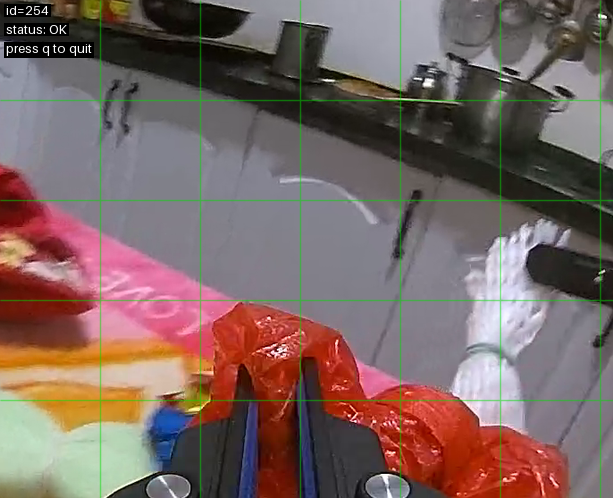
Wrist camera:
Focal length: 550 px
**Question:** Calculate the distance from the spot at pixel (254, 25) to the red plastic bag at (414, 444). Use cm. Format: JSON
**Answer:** {"answer_cm": 170.3}

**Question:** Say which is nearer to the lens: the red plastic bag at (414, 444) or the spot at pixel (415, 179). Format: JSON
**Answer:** {"answer": "red plastic bag at (414, 444)"}

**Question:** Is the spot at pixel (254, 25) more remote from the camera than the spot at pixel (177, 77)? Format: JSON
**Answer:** {"answer": true}

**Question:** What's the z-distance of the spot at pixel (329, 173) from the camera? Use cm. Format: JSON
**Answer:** {"answer_cm": 101.0}

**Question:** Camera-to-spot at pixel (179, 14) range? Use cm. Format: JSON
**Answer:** {"answer_cm": 130.7}

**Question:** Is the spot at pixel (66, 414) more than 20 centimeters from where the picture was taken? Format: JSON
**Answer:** {"answer": true}

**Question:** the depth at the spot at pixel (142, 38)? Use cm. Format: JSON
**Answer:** {"answer_cm": 124.3}

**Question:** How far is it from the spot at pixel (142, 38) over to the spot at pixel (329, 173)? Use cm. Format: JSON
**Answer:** {"answer_cm": 62.6}

